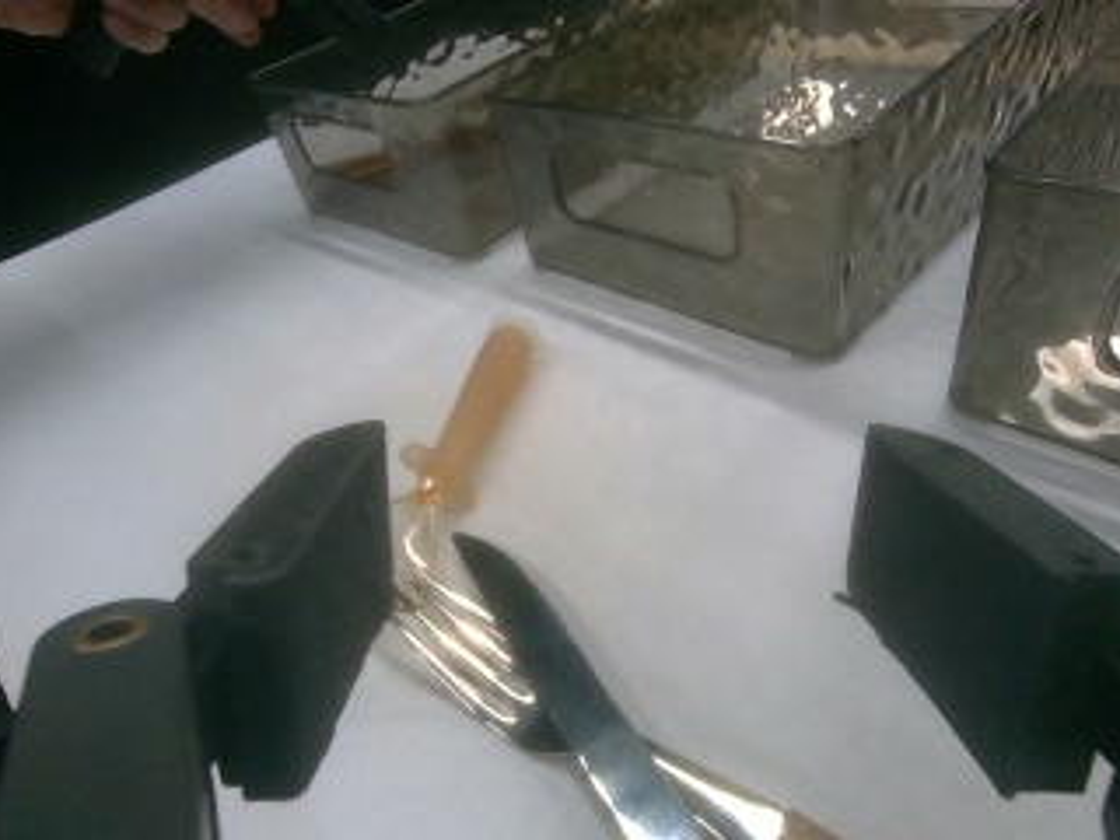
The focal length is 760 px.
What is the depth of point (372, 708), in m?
0.195
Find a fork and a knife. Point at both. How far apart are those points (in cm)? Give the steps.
Fork: at (442, 621), depth ≈ 21.0 cm
Knife: at (610, 750), depth ≈ 17.2 cm
Gap across the image ≈ 4.8 cm
Depth gap = 21.0 - 17.2 = 3.8 cm
Straight-line distance = √(gap across the image² + depth gap²) = √(4.8² + 3.8²) = 6.1 cm
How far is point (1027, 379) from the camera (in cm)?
20.2
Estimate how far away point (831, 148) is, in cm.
20.6
